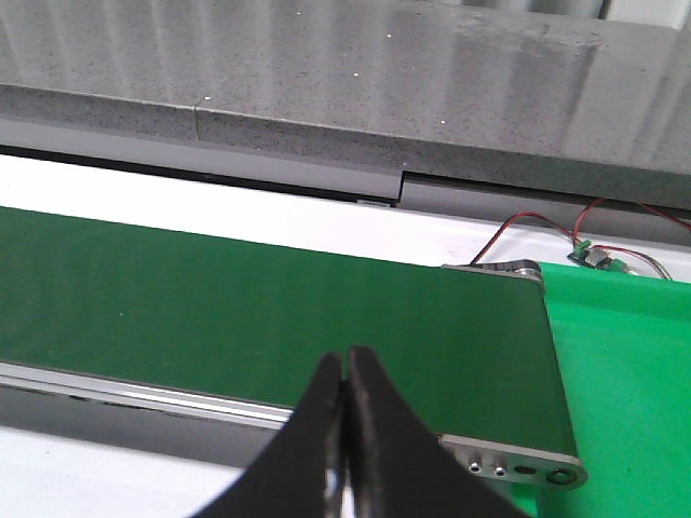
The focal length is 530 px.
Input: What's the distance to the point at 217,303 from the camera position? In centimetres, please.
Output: 37.4
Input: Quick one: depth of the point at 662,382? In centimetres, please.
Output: 42.5
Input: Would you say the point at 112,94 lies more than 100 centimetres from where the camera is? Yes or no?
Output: No
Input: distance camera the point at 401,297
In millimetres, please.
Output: 390
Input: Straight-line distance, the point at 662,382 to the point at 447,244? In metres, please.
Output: 0.226
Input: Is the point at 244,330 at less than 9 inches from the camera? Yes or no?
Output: No
